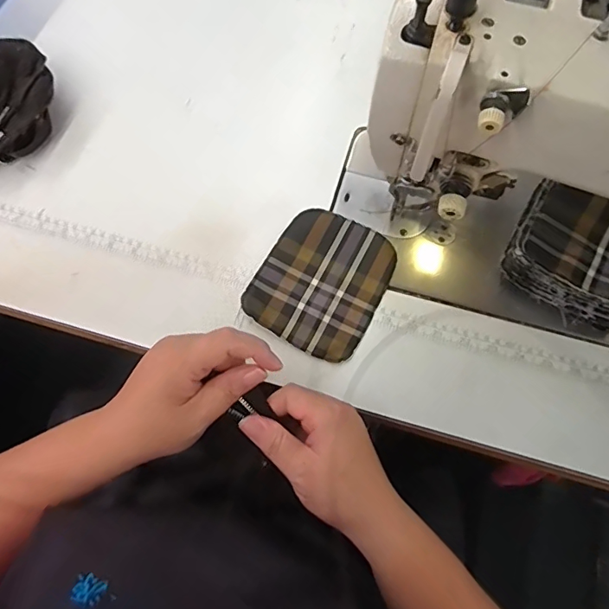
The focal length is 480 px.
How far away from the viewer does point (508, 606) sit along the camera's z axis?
96.2cm

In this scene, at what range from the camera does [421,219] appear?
48.4cm

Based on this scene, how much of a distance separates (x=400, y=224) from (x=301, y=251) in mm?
106

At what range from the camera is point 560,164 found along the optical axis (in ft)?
1.030

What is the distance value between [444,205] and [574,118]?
0.327 feet

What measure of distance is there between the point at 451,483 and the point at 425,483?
0.029m

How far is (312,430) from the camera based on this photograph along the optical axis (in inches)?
13.84

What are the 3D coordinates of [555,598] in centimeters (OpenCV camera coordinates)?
(47.1, 54.7, 90.7)

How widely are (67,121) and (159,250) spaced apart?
0.192 metres

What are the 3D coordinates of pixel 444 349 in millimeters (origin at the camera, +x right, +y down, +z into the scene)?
(131, 42, 446)

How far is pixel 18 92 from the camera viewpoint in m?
0.498

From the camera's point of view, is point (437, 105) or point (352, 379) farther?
point (352, 379)

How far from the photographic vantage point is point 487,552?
40.77 inches

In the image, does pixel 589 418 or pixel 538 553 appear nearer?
pixel 589 418

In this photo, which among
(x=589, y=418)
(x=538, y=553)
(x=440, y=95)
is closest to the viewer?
(x=440, y=95)

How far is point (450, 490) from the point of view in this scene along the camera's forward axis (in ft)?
1.799

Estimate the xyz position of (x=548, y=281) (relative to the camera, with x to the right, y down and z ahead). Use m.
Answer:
(0.220, -0.021, 0.426)

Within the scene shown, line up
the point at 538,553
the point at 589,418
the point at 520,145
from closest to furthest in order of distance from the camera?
the point at 520,145 → the point at 589,418 → the point at 538,553

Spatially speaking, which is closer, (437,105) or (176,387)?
(437,105)

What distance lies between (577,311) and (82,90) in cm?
56.7

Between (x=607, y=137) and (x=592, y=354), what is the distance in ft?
0.751

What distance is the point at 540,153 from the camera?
312mm

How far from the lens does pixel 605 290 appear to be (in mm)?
414
